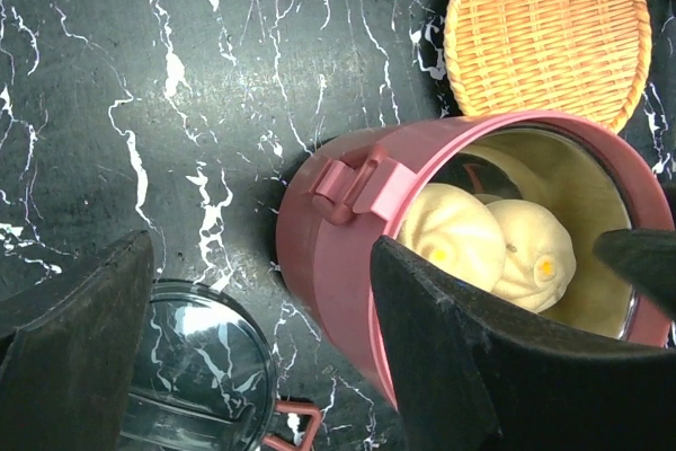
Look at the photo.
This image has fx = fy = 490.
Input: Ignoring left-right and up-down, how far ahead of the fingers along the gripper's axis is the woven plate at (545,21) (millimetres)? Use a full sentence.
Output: Counting only the direction the gripper points, the woven plate at (545,21) is ahead of the jaw tips by 245 mm.
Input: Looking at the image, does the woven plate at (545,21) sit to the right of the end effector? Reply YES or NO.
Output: YES
